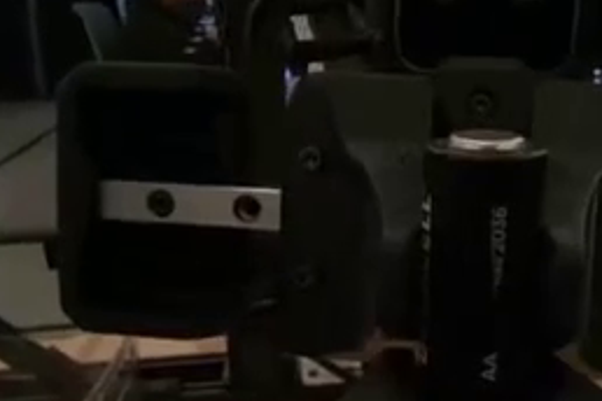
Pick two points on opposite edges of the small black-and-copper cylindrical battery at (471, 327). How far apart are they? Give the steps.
Real span ≈ 1.3 cm
Edges: (426, 327), (536, 329)
Span in pixels = √((536 - 426)² + (329 - 327)²) = 110 px
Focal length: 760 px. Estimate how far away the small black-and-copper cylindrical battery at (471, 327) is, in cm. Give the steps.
Depth = focal length × real span / span in pixels = 760 × 1.3 / 110 = 9.0 cm
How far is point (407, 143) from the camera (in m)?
0.144
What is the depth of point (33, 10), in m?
5.569
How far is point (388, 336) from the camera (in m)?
0.096
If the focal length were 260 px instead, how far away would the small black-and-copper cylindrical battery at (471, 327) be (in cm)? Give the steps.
Depth = focal length × real span / span in pixels = 260 × 1.3 / 110 = 3.1 cm
